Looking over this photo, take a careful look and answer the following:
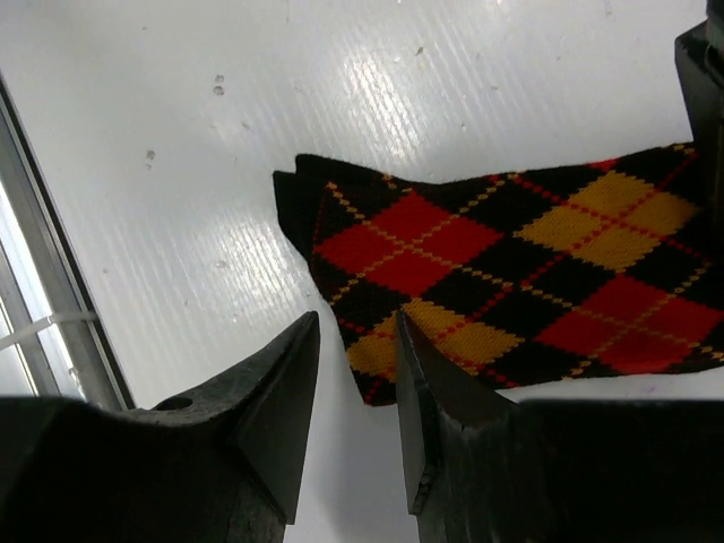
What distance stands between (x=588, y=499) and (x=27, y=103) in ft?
0.794

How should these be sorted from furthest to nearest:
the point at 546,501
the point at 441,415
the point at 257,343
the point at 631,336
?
the point at 257,343 → the point at 631,336 → the point at 441,415 → the point at 546,501

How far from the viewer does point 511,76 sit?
178mm

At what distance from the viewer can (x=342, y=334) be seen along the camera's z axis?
0.550 feet

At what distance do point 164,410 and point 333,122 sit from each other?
13.7 cm

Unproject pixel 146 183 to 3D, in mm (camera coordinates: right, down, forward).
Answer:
(-93, -35, 183)

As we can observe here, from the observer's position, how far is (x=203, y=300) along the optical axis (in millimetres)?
178

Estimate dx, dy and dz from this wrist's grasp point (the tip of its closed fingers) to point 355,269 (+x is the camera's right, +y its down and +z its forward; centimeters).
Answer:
(0.0, -1.8, 1.7)

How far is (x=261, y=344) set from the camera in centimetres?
17.6

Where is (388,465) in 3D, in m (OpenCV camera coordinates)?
(0.007, 0.075, 0.170)

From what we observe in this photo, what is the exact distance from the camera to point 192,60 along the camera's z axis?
0.185 meters

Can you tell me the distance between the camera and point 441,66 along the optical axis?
0.180 metres

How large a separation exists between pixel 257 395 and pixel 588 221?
0.132 metres

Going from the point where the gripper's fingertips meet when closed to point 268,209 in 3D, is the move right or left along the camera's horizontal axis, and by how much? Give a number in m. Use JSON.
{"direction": "left", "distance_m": 0.036}

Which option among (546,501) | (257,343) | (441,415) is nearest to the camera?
(546,501)

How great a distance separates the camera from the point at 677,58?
109 mm

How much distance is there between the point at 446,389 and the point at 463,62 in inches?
5.67

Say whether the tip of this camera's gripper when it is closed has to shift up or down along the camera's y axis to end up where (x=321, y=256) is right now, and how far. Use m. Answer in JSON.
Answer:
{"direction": "up", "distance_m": 0.023}

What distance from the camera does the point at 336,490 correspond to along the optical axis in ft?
0.560

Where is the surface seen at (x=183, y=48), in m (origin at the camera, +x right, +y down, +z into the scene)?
(-0.079, -0.093, 0.186)

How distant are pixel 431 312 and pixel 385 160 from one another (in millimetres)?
64

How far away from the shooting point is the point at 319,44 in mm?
183

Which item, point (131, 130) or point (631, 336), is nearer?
point (631, 336)

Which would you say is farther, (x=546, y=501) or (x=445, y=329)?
(x=445, y=329)

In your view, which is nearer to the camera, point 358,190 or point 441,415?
point 441,415

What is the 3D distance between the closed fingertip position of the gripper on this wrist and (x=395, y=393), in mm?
35

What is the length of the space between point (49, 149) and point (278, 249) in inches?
4.27
